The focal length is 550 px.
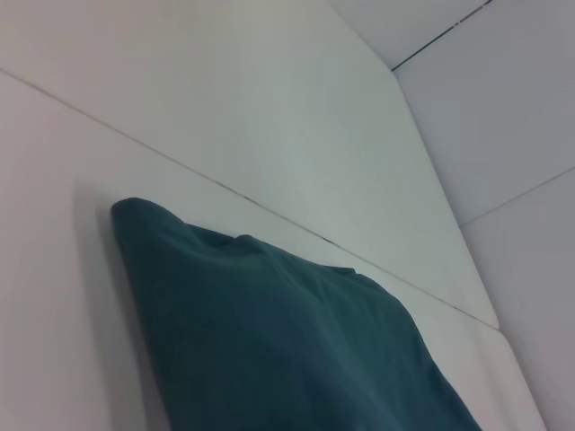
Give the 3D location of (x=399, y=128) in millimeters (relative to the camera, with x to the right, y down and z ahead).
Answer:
(202, -156, 943)

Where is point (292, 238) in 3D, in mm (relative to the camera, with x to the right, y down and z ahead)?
(9, 16, 456)

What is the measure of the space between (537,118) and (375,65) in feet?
0.98

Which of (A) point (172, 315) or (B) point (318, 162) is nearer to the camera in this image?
(A) point (172, 315)

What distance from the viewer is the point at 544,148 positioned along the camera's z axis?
2.884 ft

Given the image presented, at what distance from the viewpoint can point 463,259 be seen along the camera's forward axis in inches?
33.84

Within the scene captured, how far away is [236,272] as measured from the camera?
28.8 cm

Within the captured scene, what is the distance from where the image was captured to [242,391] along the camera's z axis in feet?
0.84

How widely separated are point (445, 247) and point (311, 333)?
576mm

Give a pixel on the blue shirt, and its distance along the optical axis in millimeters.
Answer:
[287,350], 266 millimeters

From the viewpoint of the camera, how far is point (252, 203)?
1.425ft

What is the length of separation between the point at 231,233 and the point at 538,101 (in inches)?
28.34

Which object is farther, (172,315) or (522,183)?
(522,183)

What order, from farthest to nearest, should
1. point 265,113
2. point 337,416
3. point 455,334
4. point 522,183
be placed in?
point 522,183, point 455,334, point 265,113, point 337,416

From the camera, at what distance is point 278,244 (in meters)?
0.43

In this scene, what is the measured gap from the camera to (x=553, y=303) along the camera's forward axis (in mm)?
809

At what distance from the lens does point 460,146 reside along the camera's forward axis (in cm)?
98.6

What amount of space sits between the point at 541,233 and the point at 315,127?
1.440ft
